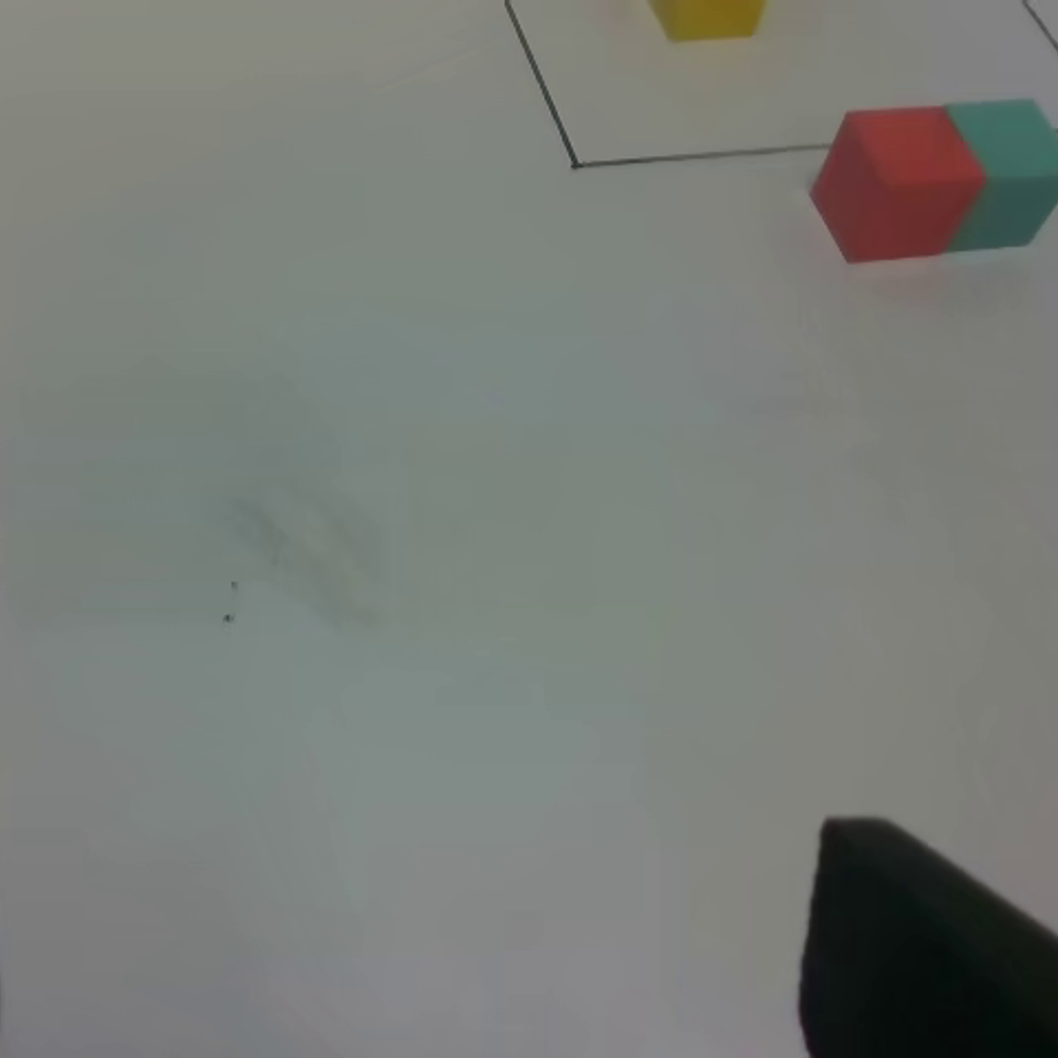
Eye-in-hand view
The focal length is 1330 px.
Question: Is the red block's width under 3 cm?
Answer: No.

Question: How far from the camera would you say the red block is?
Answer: ~47.7 cm.

